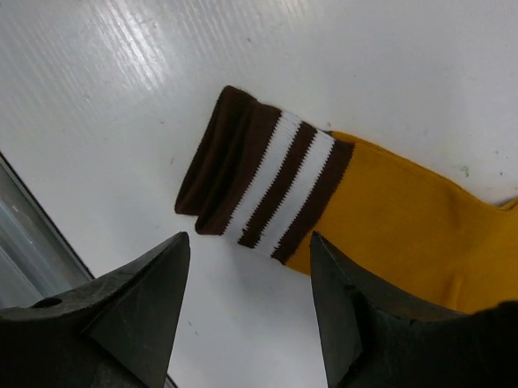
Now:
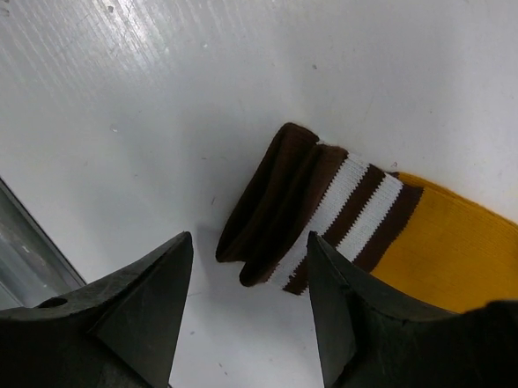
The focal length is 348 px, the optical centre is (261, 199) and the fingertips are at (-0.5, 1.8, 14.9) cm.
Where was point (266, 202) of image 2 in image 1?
[212, 156]
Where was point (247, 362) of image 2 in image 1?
[213, 322]
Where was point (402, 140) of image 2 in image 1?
[331, 101]
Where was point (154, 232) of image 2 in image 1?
[122, 191]
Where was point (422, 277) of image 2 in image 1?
[364, 229]
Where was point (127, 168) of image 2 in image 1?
[98, 133]
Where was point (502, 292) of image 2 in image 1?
[443, 245]
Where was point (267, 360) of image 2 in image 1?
[231, 318]
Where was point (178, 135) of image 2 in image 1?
[139, 101]
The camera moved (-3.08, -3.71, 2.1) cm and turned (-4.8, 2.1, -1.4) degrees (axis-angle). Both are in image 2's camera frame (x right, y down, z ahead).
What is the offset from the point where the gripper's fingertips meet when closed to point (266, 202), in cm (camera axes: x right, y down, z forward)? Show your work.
Match in image 1: (212, 156)
Lens distortion: small
With the camera's turn undone = (212, 156) rotated by (4.8, -2.1, 1.4) degrees = (200, 124)
Disparity in y = 124 - 202 = -78 px
Pixels from centre = 124 - 199 = -75 px
Depth = (focal length × move down - pixels from centre × move ahead) / disparity = (348 × (-3.71) - (-75) × 2.1) / (-78) = (-1291.08 - (-157.5)) / (-78) = -1133.58 / (-78) = 14.5 cm
Right of the camera = (x - centre x) × depth / focal length = (266 - 261) × 14.5 / 348 = 0.2 cm
Down from the camera = (y - centre y) × depth / focal length = (202 - 199) × 14.5 / 348 = 0.1 cm
Offset = (right, down, depth) - fingertips = (0.2, 0.1, 14.5) - (-0.5, 1.8, 14.9) = (0.7, -1.7, -0.4) cm
Would the fingertips close on that exact spot? maybe
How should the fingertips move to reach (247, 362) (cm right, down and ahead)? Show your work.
Match in image 1: (213, 322)
Lens distortion: small
With the camera's turn undone = (213, 322) rotated by (4.8, -2.1, 1.4) degrees = (199, 289)
Disparity in y = 289 - 362 = -73 px
Pixels from centre = 289 - 199 = 90 px
Depth = (focal length × move down - pixels from centre × move ahead) / disparity = (348 × (-3.71) - 90 × 2.1) / (-73) = (-1291.08 - 189) / (-73) = -1480.08 / (-73) = 20.3 cm
Right of the camera = (x - centre x) × depth / focal length = (247 - 261) × 20.3 / 348 = -0.8 cm
Down from the camera = (y - centre y) × depth / focal length = (362 - 199) × 20.3 / 348 = 9.5 cm
Offset = (right, down, depth) - fingertips = (-0.8, 9.5, 20.3) - (-0.5, 1.8, 14.9) = (-0.3, 7.7, 5.4) cm
Would the fingertips close on that exact spot? no
